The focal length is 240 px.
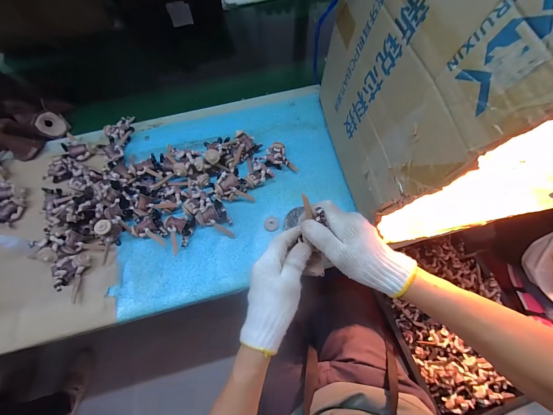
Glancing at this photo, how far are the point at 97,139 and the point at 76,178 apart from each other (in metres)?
0.130

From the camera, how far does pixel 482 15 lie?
0.212 metres

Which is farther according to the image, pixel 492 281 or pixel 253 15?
pixel 253 15

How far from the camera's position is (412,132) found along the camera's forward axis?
0.301 meters

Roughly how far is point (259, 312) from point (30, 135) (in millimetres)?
669

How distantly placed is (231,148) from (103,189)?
271mm

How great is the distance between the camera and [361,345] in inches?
20.53

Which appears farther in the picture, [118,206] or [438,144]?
[118,206]

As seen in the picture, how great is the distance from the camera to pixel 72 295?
43.3cm

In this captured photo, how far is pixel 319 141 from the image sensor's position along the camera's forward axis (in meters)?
0.555

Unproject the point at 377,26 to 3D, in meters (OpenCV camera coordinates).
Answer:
(0.136, -0.244, 0.328)

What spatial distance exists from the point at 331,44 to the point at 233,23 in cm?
50.2

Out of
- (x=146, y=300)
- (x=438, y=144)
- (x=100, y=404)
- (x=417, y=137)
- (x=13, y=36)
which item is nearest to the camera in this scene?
(x=438, y=144)

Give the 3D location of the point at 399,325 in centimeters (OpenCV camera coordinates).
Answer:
(31.5, 30.1, 62.3)

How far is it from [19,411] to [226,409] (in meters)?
1.065

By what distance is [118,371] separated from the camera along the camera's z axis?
3.421 ft

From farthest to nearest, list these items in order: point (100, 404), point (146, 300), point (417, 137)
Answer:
point (100, 404), point (146, 300), point (417, 137)

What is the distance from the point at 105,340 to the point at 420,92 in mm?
1351

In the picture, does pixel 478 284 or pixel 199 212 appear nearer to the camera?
pixel 199 212

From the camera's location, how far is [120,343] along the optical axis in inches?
41.63

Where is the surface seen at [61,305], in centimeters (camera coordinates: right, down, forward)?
(-37.5, 17.1, 42.4)

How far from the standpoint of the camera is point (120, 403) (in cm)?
100.7

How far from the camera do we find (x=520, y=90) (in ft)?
0.623
